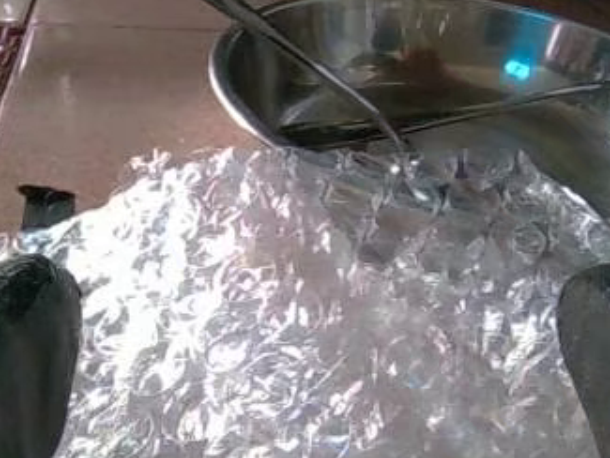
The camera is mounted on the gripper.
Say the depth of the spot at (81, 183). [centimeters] It's about 22.3 cm away.
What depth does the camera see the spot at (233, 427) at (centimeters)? Roughly 11.8 cm from the viewpoint.
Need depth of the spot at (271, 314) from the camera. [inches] Approximately 5.3 in.
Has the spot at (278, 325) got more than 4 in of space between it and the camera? Yes
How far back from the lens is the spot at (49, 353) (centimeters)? Roughly 8.7 cm.
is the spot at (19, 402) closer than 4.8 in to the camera Yes
